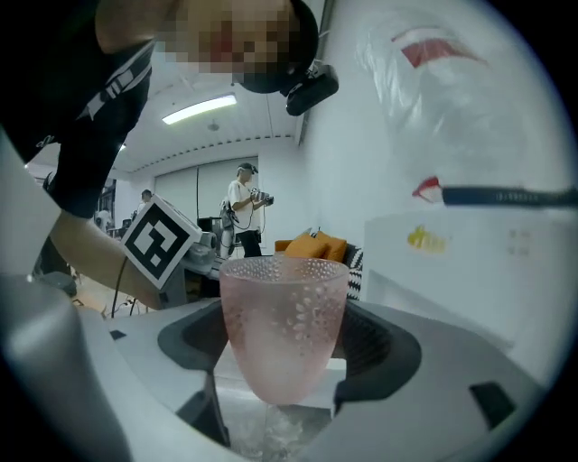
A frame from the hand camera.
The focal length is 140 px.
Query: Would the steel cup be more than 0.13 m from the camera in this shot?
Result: I can't see the steel cup here.
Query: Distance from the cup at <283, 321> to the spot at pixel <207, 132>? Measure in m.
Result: 3.57 m
